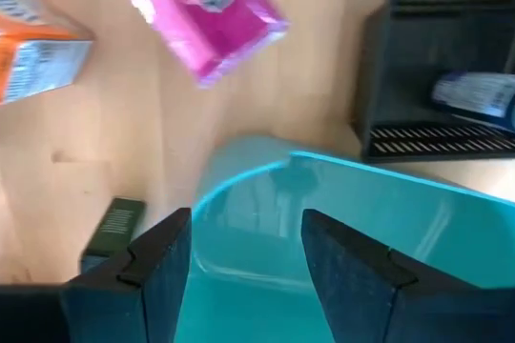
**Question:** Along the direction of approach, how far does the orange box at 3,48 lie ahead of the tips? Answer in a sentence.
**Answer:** Measured along the approach axis, the fingertips are short of the orange box at 3,48 by 3.6 cm.

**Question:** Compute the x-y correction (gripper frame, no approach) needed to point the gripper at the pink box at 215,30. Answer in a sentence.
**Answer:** The alignment correction needed for the pink box at 215,30 in the tool frame is 1.3 cm left and 6.4 cm up.

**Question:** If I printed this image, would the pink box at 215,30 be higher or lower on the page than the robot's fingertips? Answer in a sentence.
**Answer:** In the image, the pink box at 215,30 appears higher than the robot's fingertips.

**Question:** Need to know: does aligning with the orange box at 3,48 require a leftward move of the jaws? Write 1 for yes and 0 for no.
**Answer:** 1

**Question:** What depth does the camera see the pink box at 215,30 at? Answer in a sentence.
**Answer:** From where the picture was taken, the pink box at 215,30 is about 11.6 cm away.

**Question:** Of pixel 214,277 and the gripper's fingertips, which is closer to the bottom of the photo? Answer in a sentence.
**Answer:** Pixel 214,277 is closer to the bottom edge than the gripper's fingertips.

